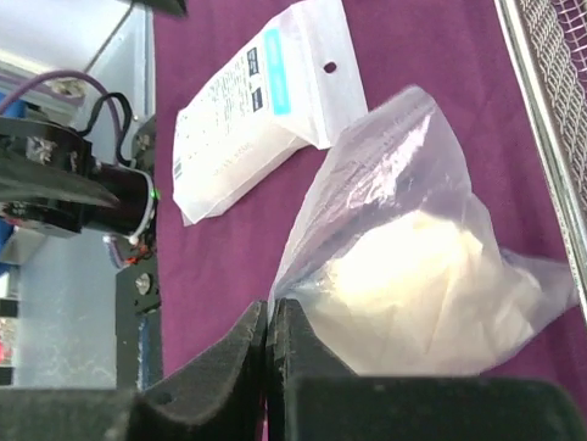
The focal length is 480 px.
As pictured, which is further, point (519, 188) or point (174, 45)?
point (174, 45)

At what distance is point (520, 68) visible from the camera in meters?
0.146

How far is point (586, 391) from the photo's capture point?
6.69 inches

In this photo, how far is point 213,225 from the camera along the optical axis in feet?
1.229

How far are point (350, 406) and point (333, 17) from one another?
306mm

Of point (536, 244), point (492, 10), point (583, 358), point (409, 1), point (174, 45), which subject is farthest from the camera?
point (174, 45)

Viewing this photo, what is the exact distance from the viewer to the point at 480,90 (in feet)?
0.753

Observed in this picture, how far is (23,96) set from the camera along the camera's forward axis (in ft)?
2.337

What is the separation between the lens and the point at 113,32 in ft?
2.182

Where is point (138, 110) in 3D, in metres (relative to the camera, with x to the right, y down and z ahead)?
(-0.173, -0.123, 0.544)

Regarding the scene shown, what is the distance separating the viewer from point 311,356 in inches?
3.62

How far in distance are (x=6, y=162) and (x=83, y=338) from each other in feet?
1.527

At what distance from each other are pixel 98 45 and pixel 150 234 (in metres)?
0.378

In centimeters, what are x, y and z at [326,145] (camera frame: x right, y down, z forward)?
(2.0, -4.4, 28.6)

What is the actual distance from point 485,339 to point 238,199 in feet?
0.757

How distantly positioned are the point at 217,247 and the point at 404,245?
0.809ft

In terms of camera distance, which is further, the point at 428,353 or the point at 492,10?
the point at 492,10

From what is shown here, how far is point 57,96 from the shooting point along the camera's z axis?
2.362 ft

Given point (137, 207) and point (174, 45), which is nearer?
point (137, 207)

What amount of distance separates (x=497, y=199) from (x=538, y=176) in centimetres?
1.9

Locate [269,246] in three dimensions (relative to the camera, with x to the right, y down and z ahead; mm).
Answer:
(-16, 18, 322)

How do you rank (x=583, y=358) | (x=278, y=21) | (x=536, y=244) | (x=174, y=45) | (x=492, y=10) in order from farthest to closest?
(x=174, y=45) > (x=278, y=21) > (x=492, y=10) > (x=536, y=244) > (x=583, y=358)

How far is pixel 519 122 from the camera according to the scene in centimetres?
21.2
